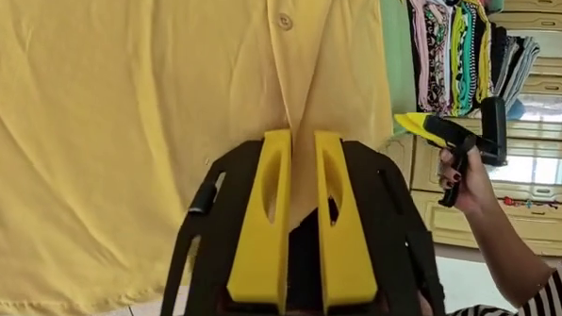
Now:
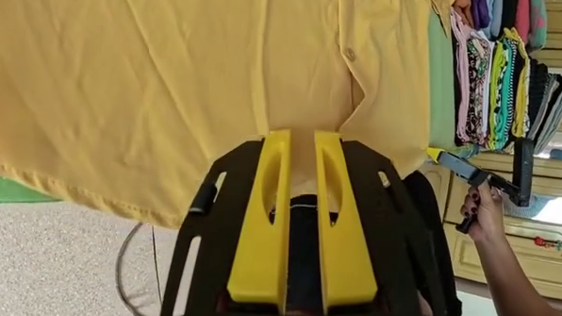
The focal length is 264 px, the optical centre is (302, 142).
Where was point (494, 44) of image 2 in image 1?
[452, 9]
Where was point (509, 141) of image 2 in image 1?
[473, 107]
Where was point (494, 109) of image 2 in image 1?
[456, 76]
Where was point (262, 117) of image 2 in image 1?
[157, 133]
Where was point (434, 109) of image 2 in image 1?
[394, 82]
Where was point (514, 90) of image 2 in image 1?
[476, 55]
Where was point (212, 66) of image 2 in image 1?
[69, 77]
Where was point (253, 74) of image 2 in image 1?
[135, 77]
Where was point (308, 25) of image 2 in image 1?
out of view
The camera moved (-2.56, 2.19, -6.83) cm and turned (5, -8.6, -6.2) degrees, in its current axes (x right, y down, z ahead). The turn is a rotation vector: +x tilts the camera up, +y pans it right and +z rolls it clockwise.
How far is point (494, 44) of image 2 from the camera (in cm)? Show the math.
Match in image 1: (452, 9)
Lens distortion: too large to triangulate
Estimated depth ≈ 77.0 cm
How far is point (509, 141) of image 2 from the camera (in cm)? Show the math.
Match in image 1: (473, 107)
Lens distortion: too large to triangulate
Estimated depth ≈ 75.4 cm
